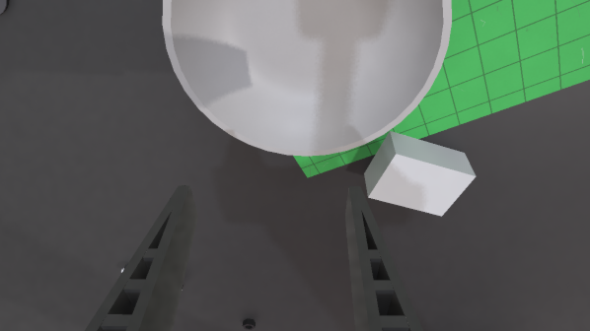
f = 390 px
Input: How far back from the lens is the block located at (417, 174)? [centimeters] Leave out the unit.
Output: 19.5
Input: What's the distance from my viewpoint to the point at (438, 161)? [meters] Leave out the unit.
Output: 0.194
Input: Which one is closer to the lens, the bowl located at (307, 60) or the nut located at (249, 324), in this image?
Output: bowl
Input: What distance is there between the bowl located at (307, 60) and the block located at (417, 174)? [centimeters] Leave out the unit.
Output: 7.9
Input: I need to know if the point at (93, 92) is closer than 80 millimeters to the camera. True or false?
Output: False.
